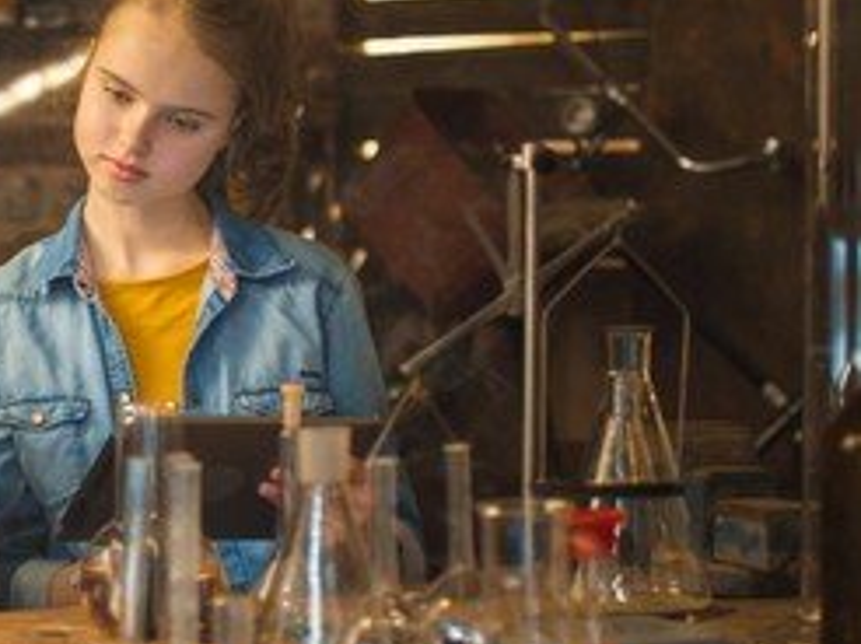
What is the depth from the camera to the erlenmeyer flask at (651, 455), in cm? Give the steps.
Opposite edges: (608, 328), (671, 613)
True span across the line of sight: about 19.2 cm
Span in pixels = sqrt((671 - 608)^2 + (613 - 328)^2) = 292 px
Focal length: about 3760 px
Distance = focal length * true span / span in pixels = 3760 * 19.2 / 292 = 247.2 cm
